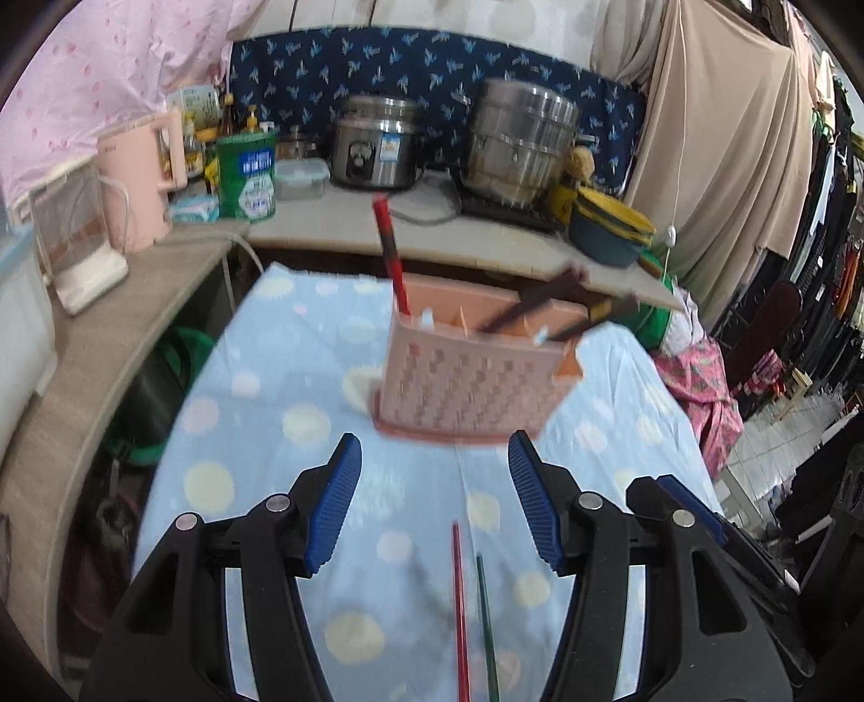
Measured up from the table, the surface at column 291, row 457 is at 0.0 cm.
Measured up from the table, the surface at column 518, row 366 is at 11.2 cm.
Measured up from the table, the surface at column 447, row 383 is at 8.3 cm.
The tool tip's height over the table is 17.1 cm.
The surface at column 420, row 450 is 0.0 cm above the table.
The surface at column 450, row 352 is 11.8 cm above the table.
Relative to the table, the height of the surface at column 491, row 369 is 10.6 cm.
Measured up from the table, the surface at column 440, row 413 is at 4.1 cm.
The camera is 28.5 cm above the table.
